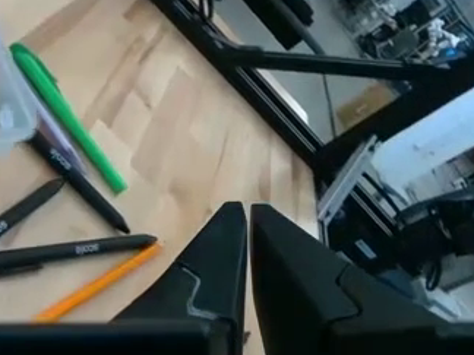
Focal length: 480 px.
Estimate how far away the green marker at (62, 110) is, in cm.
37.3
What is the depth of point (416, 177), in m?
4.336
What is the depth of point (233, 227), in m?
0.090
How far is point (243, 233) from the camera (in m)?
0.087
